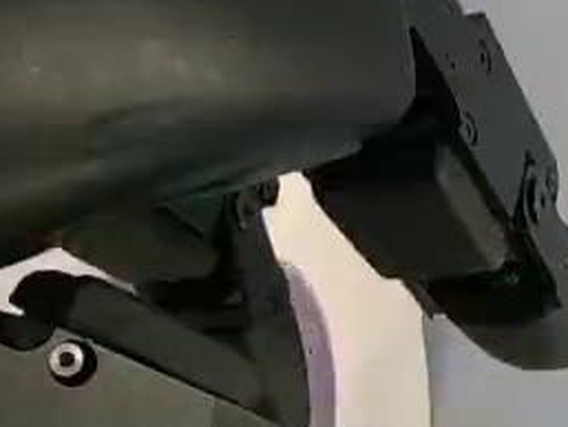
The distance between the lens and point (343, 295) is 19.3 inches.
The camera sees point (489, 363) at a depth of 24.3 inches.
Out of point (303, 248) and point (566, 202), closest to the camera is point (303, 248).
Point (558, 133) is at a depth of 21.5 inches.
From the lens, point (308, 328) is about 15.6 inches away.
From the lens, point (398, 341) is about 22.9 inches away.
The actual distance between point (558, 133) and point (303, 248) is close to 8.1 inches.
